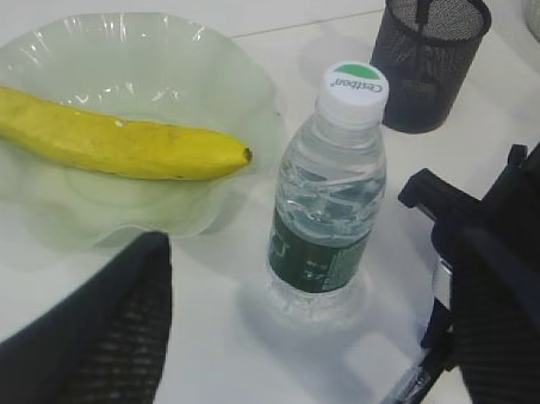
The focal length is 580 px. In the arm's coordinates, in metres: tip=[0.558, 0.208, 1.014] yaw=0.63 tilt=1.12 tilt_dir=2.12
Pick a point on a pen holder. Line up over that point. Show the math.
Pen holder: at (429, 54)
Going straight down, the gripper lands: below the picture
Offset right in the picture ≈ 0.119 m
Offset up in the picture ≈ 0.278 m
Picture right, in the arm's axes = (cos(yaw), sin(yaw)) = (cos(0.63), sin(0.63)) = (0.808, 0.589)
Picture up, in the arm's axes = (-sin(yaw), cos(yaw)) = (-0.589, 0.808)
Move = offset right × picture right + offset up × picture up = 0.119 × (0.808, 0.589) + 0.278 × (-0.589, 0.808) = (-0.068, 0.295) m
New position = tip + move = (0.558, 0.208) + (-0.068, 0.295) = (0.490, 0.503) m
Distance to move = √((-0.068)² + 0.295²) = 0.303 m
Lined up before moving (within 0.02 m)? 0.303 ≥ 0.02, so no
